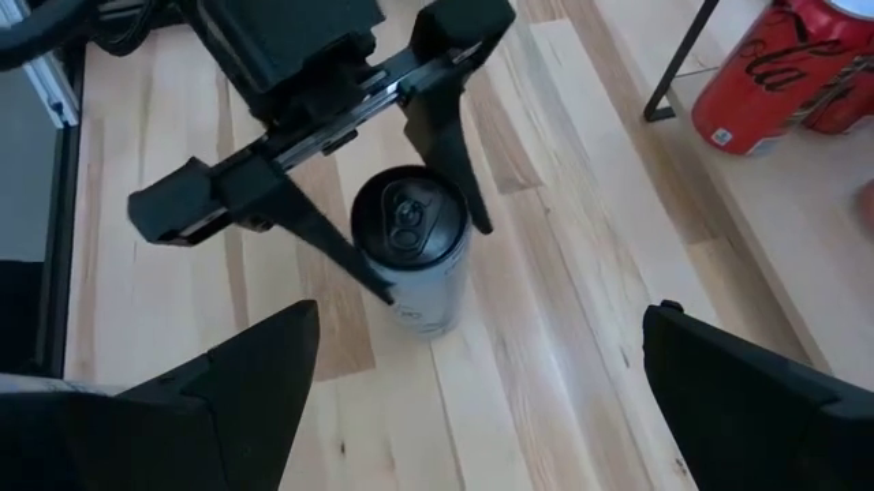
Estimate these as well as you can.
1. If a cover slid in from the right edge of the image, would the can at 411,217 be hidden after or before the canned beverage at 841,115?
After
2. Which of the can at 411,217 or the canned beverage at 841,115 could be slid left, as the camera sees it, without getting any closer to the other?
The can
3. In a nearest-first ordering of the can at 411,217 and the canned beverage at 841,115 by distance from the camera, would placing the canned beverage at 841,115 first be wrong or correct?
Wrong
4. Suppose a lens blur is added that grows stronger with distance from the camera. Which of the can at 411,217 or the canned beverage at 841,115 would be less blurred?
The can
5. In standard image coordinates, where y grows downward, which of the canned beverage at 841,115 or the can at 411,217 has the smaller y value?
The canned beverage
